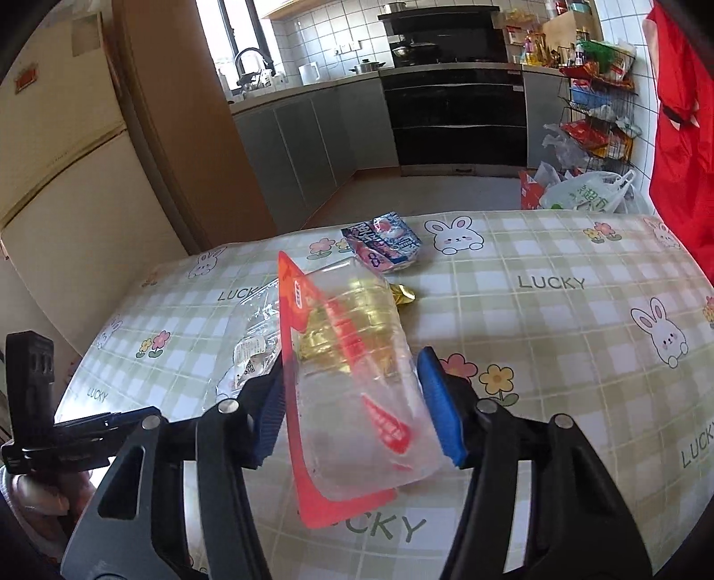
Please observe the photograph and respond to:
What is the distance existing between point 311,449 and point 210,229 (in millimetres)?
843

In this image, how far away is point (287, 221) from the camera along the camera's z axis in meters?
1.270

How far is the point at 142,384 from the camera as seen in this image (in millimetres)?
281

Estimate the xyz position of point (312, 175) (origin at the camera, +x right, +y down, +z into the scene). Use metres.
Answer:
(-0.251, -0.610, 1.418)

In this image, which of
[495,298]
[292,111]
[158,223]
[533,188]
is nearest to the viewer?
[495,298]

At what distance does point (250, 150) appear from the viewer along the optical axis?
970mm

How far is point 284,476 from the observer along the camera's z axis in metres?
0.177

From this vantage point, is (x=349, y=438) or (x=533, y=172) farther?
(x=533, y=172)

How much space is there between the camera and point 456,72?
1.206 metres

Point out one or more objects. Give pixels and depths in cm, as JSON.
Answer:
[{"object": "red-edged tray", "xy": [357, 402], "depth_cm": 11.0}]

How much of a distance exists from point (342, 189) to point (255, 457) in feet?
6.189

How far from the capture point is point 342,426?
0.331 feet

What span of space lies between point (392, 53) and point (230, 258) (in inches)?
81.72

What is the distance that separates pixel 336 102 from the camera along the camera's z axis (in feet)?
5.064

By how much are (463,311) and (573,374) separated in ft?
0.432

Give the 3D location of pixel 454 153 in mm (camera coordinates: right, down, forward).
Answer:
(651, -892, 1616)

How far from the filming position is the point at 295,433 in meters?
0.092

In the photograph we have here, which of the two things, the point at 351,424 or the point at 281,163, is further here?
the point at 281,163
